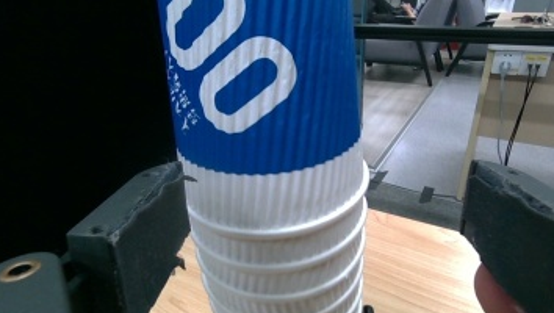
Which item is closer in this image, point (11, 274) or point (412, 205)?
point (11, 274)

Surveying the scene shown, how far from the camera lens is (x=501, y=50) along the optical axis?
117.7 cm

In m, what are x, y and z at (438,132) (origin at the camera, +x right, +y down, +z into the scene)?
(1.053, -0.158, 2.150)

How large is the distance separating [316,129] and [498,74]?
4.589 feet

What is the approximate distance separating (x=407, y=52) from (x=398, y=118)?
35.96 inches

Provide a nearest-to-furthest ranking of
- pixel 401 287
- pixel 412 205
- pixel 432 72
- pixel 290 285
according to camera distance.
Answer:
pixel 290 285, pixel 401 287, pixel 412 205, pixel 432 72

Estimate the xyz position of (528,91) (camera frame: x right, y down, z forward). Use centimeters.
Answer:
(91.0, -23.6, 117.6)

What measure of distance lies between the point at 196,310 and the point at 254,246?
288mm

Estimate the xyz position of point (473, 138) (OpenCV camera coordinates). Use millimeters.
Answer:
(820, -76, 1369)

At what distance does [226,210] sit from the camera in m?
0.116

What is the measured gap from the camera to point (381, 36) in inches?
40.41

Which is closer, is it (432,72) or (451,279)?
(451,279)

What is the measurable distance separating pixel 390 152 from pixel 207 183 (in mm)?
1987

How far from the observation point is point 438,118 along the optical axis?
2.346m

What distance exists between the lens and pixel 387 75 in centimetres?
336.2

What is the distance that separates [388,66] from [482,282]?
391.2 centimetres

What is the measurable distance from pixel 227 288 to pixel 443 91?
3.127 m

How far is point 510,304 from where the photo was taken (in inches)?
2.94

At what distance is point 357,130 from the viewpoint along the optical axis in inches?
4.87

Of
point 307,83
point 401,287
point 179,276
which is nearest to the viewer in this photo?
point 307,83

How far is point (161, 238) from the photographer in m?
0.083

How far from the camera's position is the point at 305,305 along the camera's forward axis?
0.131m

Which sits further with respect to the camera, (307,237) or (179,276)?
(179,276)
